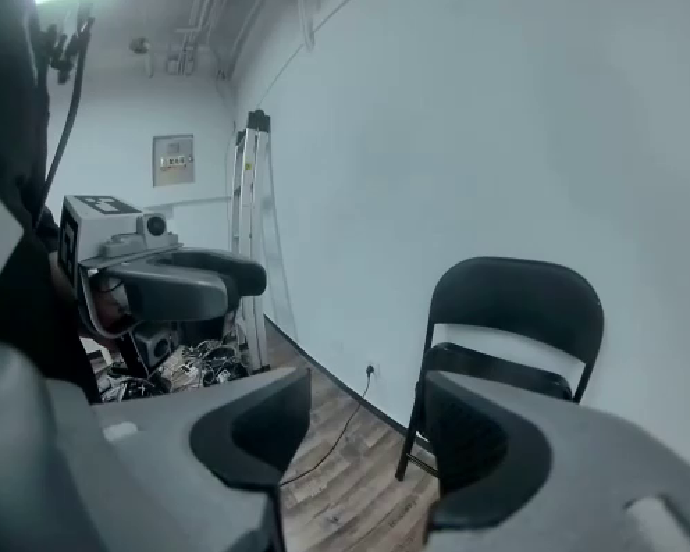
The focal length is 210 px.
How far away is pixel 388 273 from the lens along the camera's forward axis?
2.586 ft

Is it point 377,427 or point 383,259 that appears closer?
point 383,259

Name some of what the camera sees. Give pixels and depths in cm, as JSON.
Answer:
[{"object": "ladder", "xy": [256, 214], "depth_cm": 152.2}]

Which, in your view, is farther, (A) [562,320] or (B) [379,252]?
(B) [379,252]

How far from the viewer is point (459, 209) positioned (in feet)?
1.697

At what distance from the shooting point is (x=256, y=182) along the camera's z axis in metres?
1.476

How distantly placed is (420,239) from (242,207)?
135.6 centimetres

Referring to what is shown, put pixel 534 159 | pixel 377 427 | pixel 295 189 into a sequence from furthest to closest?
pixel 295 189 → pixel 377 427 → pixel 534 159

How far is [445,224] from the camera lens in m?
0.565

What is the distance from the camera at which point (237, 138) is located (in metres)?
1.572

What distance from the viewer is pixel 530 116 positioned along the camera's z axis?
299mm

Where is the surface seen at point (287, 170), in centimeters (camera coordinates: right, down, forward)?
(-38.8, -68.4, 127.0)

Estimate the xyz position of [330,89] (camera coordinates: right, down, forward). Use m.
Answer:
(-0.094, -0.903, 0.817)

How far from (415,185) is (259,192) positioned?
1300mm

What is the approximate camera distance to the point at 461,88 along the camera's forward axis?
1.338 feet

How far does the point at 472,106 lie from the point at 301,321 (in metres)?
1.521

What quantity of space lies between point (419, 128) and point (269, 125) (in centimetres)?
140.7

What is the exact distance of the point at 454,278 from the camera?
55.9cm
